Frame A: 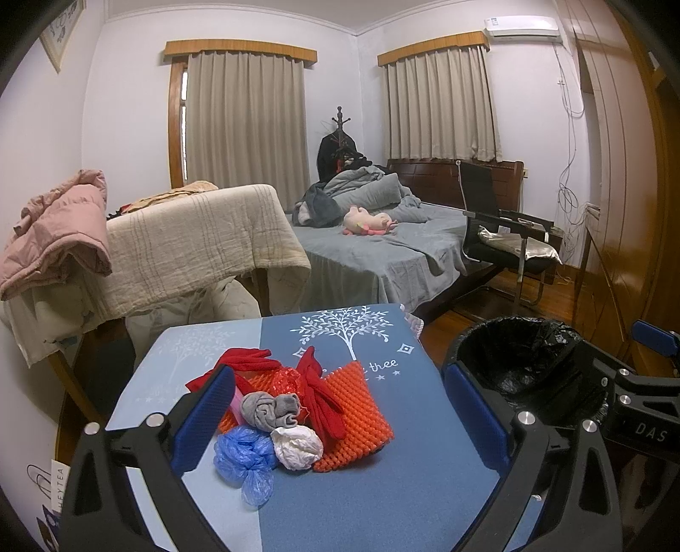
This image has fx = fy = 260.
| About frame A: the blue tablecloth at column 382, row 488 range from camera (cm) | 23 |
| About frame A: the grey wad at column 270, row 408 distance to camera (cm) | 27 |
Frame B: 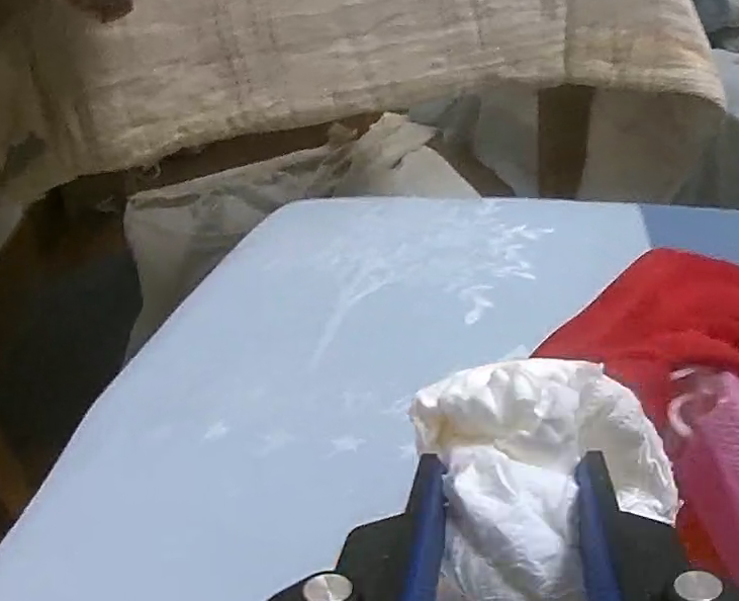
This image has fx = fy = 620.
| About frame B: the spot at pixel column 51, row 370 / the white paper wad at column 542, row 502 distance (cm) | 135 |
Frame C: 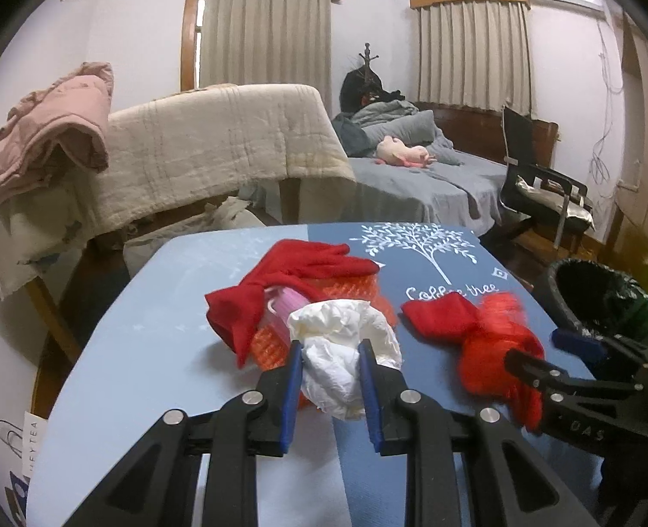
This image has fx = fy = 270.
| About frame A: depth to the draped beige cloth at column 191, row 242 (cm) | 67 |
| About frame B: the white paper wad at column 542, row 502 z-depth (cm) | 11 |
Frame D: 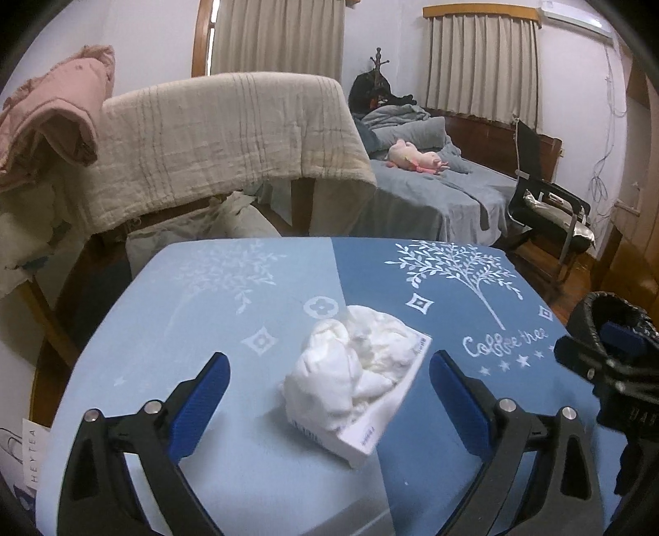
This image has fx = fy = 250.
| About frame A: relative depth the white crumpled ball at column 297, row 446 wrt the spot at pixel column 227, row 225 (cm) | -48 |
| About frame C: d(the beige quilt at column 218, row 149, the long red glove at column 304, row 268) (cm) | 51 |
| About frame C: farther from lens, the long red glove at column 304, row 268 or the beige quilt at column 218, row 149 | beige quilt |
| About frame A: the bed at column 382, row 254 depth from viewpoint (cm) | 111 |
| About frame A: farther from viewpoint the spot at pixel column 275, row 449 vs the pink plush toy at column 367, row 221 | pink plush toy at column 367, row 221 |
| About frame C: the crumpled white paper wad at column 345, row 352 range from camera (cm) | 11 |
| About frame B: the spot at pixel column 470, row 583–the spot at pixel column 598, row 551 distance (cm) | 3 |
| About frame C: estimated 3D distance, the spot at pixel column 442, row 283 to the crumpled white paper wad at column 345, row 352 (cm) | 24 |
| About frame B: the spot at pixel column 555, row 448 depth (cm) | 11 |
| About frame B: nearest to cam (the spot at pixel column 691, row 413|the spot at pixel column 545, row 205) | spot at pixel column 691, row 413 |
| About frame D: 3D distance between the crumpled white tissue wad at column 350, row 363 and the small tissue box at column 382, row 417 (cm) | 4 |
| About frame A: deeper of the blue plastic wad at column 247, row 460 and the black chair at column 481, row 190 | black chair |
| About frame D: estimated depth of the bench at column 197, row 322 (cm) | 22 |
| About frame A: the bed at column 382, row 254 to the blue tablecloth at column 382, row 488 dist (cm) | 97 |
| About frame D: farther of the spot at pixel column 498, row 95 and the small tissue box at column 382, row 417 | spot at pixel column 498, row 95 |
